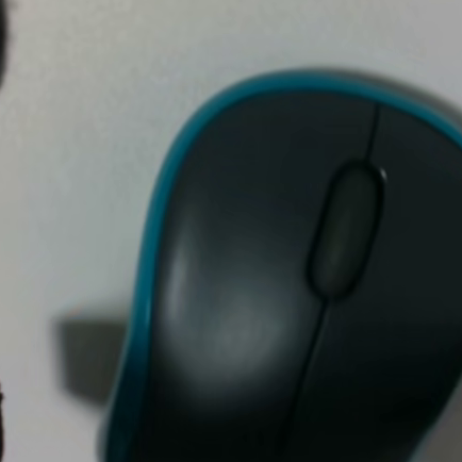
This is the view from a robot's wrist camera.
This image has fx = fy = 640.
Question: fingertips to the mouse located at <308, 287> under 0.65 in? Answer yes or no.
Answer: No.

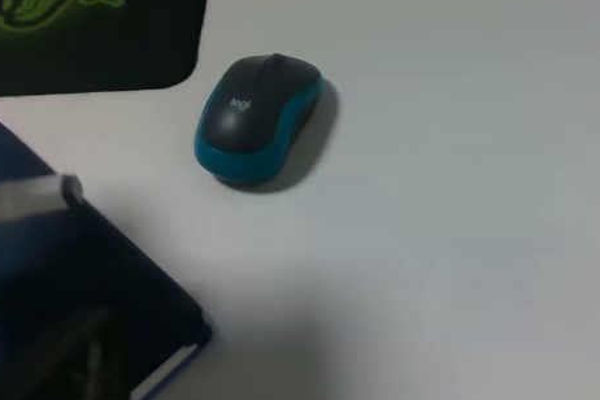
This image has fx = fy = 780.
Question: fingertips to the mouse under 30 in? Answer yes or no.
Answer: Yes.

